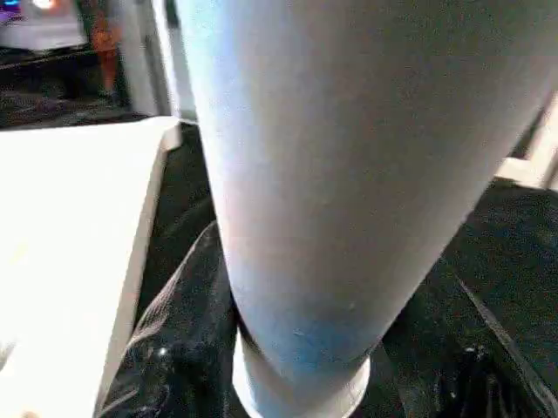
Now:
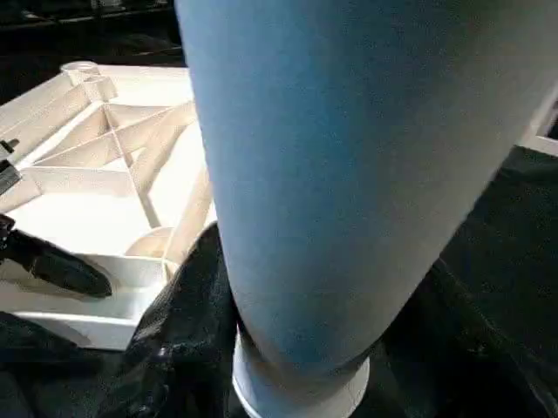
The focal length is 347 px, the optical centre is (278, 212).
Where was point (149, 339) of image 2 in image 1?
on the gripper
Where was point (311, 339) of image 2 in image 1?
on the gripper
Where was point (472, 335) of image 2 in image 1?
on the gripper
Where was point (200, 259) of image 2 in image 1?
on the gripper
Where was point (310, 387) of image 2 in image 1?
on the gripper
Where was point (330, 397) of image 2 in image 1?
on the gripper
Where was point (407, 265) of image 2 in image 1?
on the gripper
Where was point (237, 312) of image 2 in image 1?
on the gripper
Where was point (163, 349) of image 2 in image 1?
on the gripper
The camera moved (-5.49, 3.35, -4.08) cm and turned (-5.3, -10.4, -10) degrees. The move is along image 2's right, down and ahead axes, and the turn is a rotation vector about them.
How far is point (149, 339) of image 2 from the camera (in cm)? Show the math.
In image 1: it moves with the camera, so can't triangulate
Estimated depth ~ 6.2 cm
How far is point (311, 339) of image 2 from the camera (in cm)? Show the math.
In image 1: it moves with the camera, so can't triangulate
Estimated depth ~ 7.5 cm
